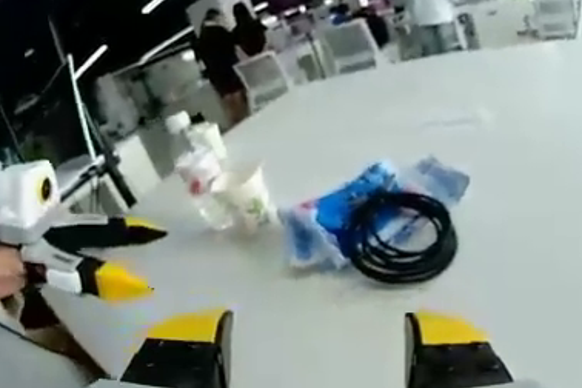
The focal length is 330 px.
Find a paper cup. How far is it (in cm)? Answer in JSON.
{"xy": [239, 188], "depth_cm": 37.8}
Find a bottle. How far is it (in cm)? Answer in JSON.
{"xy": [197, 163], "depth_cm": 42.1}
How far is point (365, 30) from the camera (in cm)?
252.9
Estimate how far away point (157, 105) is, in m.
4.654
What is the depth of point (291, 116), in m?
0.911
